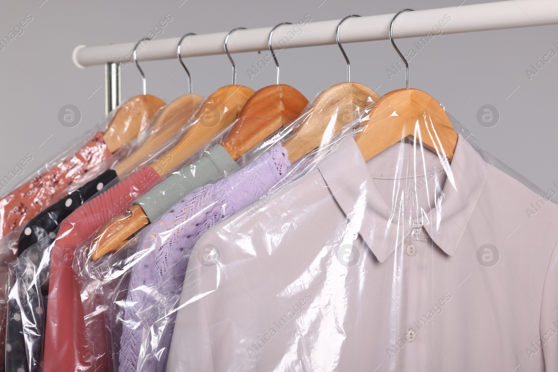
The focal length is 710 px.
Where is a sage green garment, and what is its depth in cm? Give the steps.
Pixel: (186, 181)
Edges: (143, 209), (228, 154)
Apparent span = √((228 - 143)² + (209 - 154)²) = 101 px
Physical span ≈ 11.7 cm
Depth = focal length · physical span / apparent span = 710 · 11.7 / 101 = 82.2 cm
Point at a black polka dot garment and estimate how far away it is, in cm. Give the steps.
Pixel: (60, 212)
Edges: (17, 247), (114, 171)
Apparent span = √((114 - 17)² + (247 - 171)²) = 123 px
Physical span ≈ 15.0 cm
Depth = focal length · physical span / apparent span = 710 · 15.0 / 123 = 86.6 cm
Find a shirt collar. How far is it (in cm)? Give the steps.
Pixel: (386, 219)
Edges: (331, 192), (475, 200)
Apparent span = √((475 - 331)² + (200 - 192)²) = 144 px
Physical span ≈ 16.2 cm
Depth = focal length · physical span / apparent span = 710 · 16.2 / 144 = 79.9 cm
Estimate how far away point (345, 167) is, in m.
0.772
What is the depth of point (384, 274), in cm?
79.7
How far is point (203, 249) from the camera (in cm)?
72.2
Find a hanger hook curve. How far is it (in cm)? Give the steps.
Pixel: (396, 46)
Edges: (396, 13), (407, 89)
Apparent span = √((407 - 396)² + (89 - 13)²) = 77 px
Physical span ≈ 9.2 cm
Depth = focal length · physical span / apparent span = 710 · 9.2 / 77 = 84.8 cm
